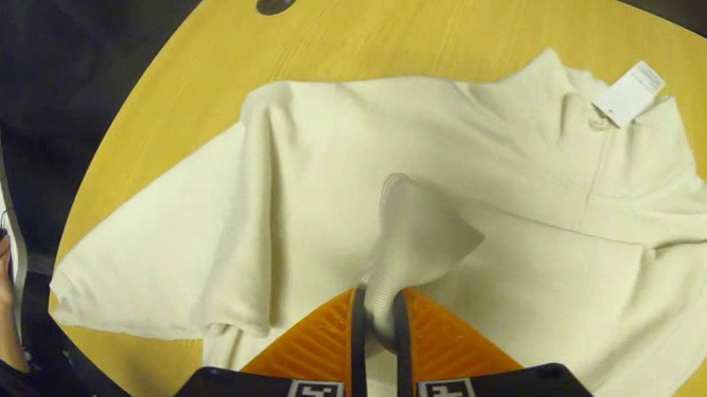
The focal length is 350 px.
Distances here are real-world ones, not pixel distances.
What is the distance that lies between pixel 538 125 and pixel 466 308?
0.176m

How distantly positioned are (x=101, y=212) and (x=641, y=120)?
61.0 centimetres

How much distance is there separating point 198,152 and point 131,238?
13.9 centimetres

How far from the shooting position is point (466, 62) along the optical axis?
28.8 cm

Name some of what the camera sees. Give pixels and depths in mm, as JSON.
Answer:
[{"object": "cream garment", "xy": [547, 191], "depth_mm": 239}, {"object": "white tag", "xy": [629, 92], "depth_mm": 232}, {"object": "yellow wooden table", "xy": [441, 11], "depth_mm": 308}]

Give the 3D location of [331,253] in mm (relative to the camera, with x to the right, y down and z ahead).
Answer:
(-18, 50, 264)

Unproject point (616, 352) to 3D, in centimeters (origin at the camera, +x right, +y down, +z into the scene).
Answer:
(19.7, 15.5, 18.3)

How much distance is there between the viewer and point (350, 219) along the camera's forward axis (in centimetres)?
26.7

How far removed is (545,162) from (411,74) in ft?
0.507

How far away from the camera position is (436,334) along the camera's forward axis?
10.9 cm

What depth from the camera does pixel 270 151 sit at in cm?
29.0

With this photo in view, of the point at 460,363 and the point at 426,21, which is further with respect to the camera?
the point at 426,21

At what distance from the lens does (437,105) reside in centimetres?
27.3

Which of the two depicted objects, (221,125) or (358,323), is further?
(221,125)

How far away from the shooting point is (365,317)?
129 mm

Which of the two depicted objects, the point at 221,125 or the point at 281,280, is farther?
the point at 221,125

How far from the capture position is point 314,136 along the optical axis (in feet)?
0.959

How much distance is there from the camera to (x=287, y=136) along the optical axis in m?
0.293
